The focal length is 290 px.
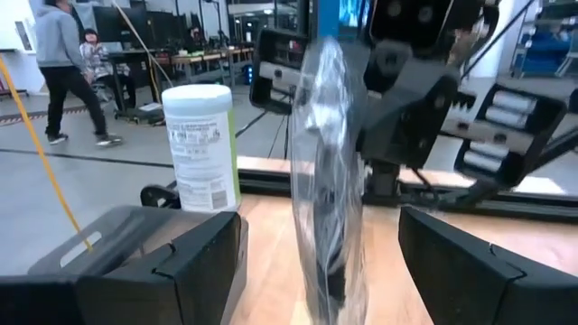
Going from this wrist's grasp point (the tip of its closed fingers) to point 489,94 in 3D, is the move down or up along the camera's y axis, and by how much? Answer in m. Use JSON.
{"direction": "up", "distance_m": 0.060}

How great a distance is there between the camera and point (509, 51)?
462.7 centimetres

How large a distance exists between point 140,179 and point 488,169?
2.737 m

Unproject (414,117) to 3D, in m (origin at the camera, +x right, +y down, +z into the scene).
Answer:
(0.069, -0.027, 0.164)

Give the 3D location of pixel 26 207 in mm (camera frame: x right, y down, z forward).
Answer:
(-1937, 304, 2119)

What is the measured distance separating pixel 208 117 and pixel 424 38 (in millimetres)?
322

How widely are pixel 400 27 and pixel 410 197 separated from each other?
1.288ft

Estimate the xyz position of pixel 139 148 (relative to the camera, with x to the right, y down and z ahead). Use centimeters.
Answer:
(-166.4, -18.7, 319.3)

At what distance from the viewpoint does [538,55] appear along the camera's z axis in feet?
14.862

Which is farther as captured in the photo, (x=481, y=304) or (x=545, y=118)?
(x=545, y=118)

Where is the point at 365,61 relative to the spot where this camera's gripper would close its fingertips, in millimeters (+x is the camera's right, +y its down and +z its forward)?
(35, -82, 67)

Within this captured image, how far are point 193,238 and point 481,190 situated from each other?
54.4 centimetres

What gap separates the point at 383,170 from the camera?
507 millimetres

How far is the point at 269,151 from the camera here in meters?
2.992

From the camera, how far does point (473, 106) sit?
0.171 m

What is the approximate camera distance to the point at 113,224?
15.06 inches

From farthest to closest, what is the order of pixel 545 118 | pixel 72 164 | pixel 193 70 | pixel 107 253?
pixel 193 70 → pixel 72 164 → pixel 107 253 → pixel 545 118

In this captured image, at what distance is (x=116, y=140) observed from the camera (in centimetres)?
341.1

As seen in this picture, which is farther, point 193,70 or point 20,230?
point 193,70

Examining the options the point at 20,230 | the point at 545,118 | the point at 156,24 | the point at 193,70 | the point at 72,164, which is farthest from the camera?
the point at 193,70

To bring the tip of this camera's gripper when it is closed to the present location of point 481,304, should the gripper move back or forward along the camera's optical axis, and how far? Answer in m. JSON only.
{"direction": "back", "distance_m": 0.044}

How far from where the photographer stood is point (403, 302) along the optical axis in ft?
1.109

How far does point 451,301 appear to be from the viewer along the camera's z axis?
7.6 centimetres

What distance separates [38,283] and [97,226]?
0.395 m

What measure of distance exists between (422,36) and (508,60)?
5893 mm

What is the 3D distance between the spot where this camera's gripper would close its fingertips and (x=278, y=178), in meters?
0.496

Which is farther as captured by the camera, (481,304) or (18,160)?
(18,160)
